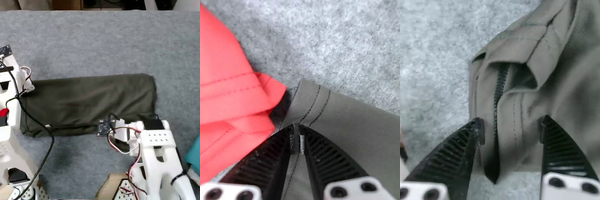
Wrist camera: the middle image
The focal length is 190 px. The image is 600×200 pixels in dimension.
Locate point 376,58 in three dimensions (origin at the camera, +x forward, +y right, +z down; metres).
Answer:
(0.114, 0.046, -0.025)

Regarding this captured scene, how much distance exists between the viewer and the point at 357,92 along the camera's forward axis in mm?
119

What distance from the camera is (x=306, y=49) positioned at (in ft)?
0.37

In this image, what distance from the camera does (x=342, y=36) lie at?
0.362 feet

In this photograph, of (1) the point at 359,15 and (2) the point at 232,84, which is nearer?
(2) the point at 232,84

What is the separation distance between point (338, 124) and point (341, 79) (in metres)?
0.03

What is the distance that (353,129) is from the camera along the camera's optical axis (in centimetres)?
12.1

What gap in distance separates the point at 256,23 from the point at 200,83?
4.7 cm

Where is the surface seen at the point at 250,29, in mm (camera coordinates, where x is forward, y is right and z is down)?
(109, -28, -40)

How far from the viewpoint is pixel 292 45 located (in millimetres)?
111

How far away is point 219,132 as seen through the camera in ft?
0.37

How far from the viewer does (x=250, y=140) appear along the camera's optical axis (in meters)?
0.11

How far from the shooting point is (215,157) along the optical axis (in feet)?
0.39

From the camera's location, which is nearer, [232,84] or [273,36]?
[232,84]

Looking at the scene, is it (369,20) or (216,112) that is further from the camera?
(369,20)

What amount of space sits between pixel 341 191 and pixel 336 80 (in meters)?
0.07

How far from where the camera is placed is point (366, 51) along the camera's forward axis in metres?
0.11

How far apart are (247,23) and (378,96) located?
0.297 feet

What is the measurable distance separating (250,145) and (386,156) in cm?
8.7

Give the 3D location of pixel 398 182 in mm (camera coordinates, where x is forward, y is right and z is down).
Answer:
(128, 67, 56)

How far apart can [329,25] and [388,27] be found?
0.115 ft
